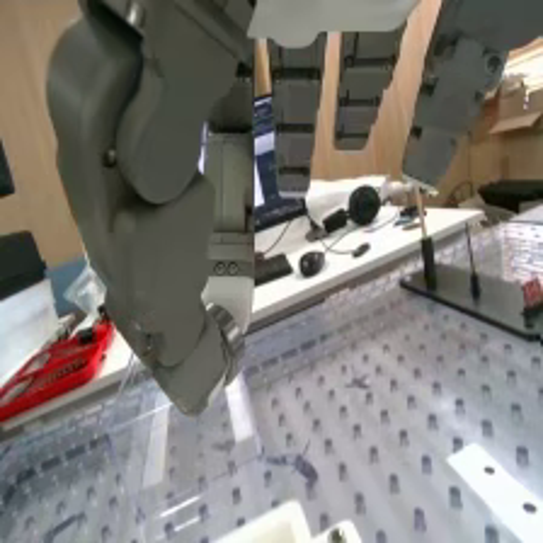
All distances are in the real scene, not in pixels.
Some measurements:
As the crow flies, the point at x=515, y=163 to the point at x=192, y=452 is 132.7 inches.
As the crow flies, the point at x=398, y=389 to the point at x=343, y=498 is 4.0 inches.
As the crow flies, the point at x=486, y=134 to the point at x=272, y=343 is 132.2 inches.
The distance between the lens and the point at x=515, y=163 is 109.8 inches.
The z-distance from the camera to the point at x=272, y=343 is 16.9 inches.
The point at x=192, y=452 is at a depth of 11.2 inches.
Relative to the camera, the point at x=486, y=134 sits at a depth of 117.9 inches.
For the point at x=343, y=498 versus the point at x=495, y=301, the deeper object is the point at x=495, y=301.
